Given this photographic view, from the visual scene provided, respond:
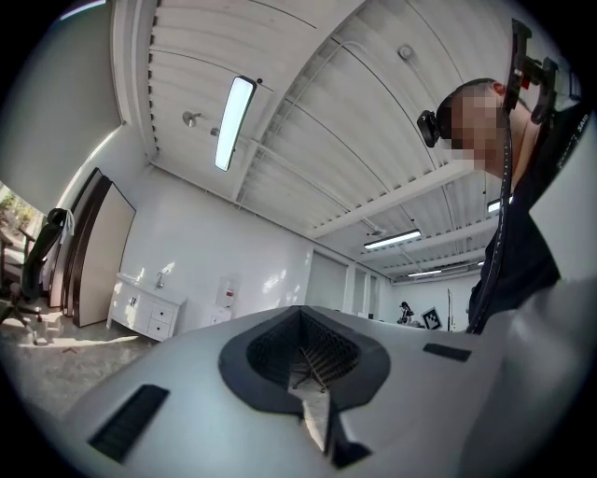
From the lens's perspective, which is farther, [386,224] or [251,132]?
[386,224]

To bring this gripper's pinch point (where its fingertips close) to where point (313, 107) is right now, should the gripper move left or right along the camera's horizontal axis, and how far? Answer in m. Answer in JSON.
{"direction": "right", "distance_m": 0.154}

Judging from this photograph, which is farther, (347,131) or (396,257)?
(396,257)

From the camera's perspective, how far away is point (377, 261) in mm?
4719

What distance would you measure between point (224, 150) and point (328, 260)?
144.04 inches

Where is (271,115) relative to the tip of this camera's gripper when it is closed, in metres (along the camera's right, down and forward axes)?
(-0.272, -1.282, 1.021)

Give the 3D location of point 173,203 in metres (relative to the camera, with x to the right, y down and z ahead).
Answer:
(-2.380, -0.666, 2.111)

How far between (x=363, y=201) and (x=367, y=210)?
18.4cm

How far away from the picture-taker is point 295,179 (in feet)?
7.05

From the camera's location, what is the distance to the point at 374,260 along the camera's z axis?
4.59 m

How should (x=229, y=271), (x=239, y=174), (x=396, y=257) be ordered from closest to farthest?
1. (x=239, y=174)
2. (x=229, y=271)
3. (x=396, y=257)

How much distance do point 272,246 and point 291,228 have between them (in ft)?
2.05

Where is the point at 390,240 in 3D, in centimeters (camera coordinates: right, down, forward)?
(178.1, 4.5, 244.5)

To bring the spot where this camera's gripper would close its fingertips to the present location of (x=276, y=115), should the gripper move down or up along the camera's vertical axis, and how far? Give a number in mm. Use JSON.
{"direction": "up", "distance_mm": 1435}

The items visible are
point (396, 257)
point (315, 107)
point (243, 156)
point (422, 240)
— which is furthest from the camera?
point (396, 257)

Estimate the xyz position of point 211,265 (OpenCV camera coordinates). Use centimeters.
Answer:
(-157.0, 49.7, 228.1)

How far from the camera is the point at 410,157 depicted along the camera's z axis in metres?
1.34

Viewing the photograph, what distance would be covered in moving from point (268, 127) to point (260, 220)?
2003 mm

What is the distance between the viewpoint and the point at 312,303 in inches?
132.72

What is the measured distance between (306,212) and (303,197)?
46.0cm

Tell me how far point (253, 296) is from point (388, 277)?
583.0cm

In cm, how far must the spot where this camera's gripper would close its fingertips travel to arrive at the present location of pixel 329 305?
412.2

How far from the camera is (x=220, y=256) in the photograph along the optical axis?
2.42m

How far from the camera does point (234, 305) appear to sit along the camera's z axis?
231.0 centimetres

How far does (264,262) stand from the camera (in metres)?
2.86

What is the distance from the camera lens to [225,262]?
2.43 metres

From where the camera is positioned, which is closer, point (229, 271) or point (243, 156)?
point (243, 156)
